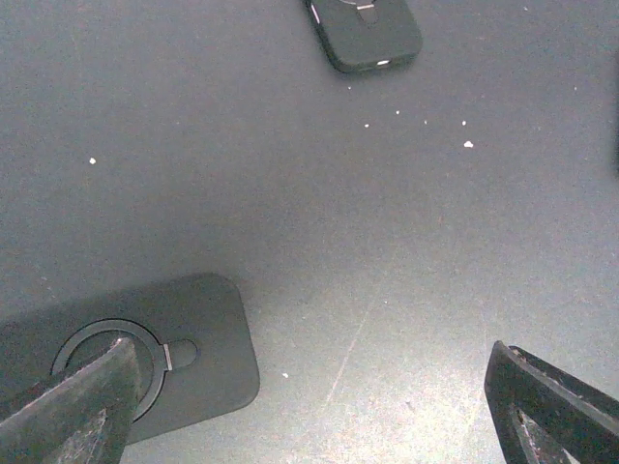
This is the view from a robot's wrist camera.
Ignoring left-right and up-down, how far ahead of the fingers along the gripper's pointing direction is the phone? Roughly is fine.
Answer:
~245 mm
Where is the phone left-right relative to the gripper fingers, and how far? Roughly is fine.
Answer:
right by 37 mm
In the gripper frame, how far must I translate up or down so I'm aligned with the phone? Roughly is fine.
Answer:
up by 85 mm
